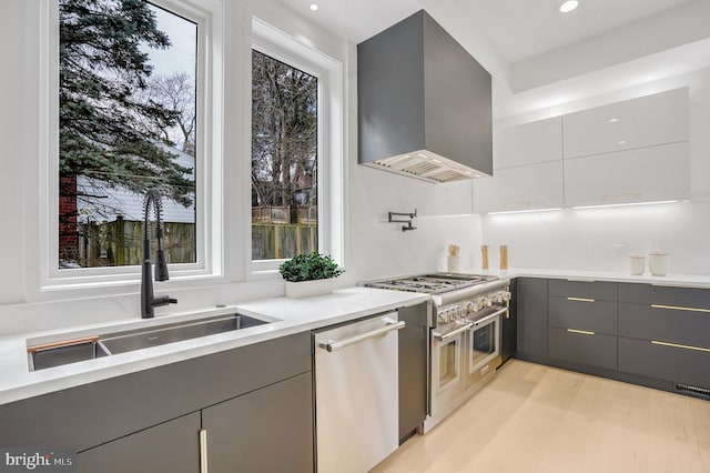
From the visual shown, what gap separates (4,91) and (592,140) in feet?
12.6

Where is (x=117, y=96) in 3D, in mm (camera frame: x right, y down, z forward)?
(-1085, -640, 1486)

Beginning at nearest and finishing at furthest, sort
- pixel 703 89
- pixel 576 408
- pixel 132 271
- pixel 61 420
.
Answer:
1. pixel 61 420
2. pixel 132 271
3. pixel 576 408
4. pixel 703 89

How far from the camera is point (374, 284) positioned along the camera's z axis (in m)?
2.29

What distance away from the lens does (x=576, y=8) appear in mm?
2369

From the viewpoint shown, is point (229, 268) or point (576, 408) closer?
point (229, 268)

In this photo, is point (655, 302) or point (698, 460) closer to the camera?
point (698, 460)

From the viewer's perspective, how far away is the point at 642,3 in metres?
2.32

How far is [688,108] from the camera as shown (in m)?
2.53

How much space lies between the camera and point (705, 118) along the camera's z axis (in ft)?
8.75

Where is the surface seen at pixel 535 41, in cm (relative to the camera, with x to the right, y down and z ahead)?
(153, -166, 278)

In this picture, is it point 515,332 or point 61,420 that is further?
point 515,332

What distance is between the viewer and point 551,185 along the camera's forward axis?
10.3 feet

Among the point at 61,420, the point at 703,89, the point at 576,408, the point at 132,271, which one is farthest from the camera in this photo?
the point at 703,89

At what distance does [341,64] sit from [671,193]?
9.07 ft

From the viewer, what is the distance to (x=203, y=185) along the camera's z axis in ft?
5.66

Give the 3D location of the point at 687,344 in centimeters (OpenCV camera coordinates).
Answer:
(240, 78, 236)

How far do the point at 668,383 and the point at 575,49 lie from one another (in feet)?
9.01

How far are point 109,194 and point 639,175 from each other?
3710 mm

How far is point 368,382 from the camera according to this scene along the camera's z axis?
1558 millimetres

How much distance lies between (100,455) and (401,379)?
1.31 m

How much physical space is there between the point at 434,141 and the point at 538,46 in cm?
166

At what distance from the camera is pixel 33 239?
1199 mm
